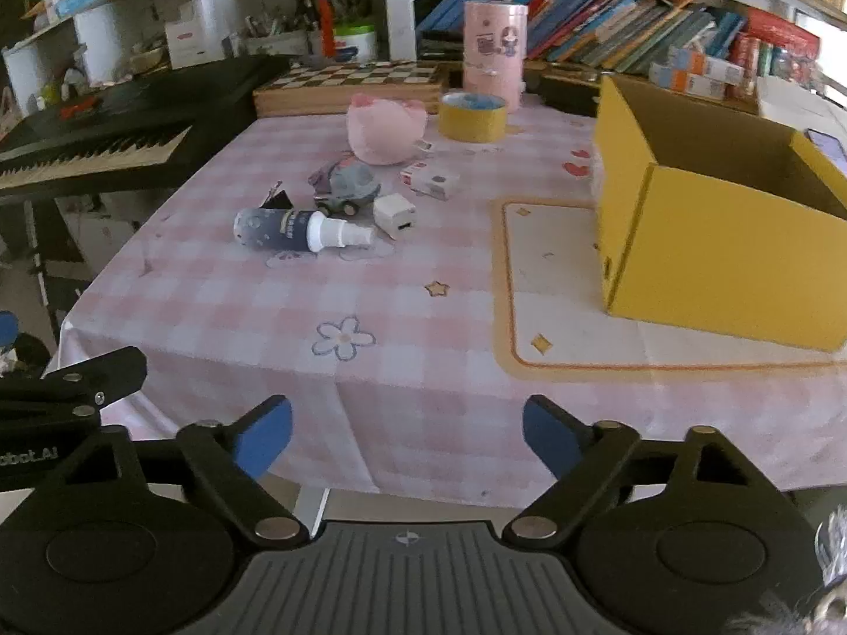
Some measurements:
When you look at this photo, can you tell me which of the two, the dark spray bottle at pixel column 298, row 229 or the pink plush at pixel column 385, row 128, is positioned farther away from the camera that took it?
the pink plush
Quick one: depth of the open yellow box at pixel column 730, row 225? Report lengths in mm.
205 millimetres.
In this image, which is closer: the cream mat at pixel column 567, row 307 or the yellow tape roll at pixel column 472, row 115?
The cream mat.
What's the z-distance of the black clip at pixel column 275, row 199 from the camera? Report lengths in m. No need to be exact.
About 0.38 metres from the camera.
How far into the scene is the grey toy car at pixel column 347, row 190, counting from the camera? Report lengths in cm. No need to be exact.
36 centimetres, roughly.
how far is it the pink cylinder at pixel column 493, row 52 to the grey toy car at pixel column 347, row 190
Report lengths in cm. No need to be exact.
Straight line: 32 centimetres.
